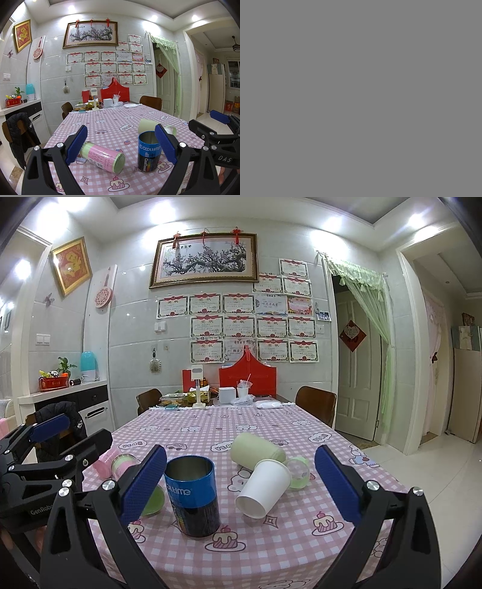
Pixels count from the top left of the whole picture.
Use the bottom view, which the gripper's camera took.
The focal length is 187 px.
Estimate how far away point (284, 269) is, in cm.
138.7
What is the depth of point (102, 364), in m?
1.378
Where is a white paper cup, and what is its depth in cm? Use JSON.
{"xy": [265, 486], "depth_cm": 25.5}
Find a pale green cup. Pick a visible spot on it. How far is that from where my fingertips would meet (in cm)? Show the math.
Where the fingertips would meet: at (241, 445), depth ≈ 12.9 cm
Pale green cup: at (256, 453), depth ≈ 36.3 cm
Forward = object depth - fingertip depth = 36.3 - 12.9 = 23.4 cm
Right of the fingertips ≈ 3.3 cm
Down from the fingertips ≈ 8.3 cm
Total distance = √(forward² + right² + down²) = √(23.4² + 3.3² + 8.3²) = 25.0 cm
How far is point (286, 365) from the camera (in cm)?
152.5
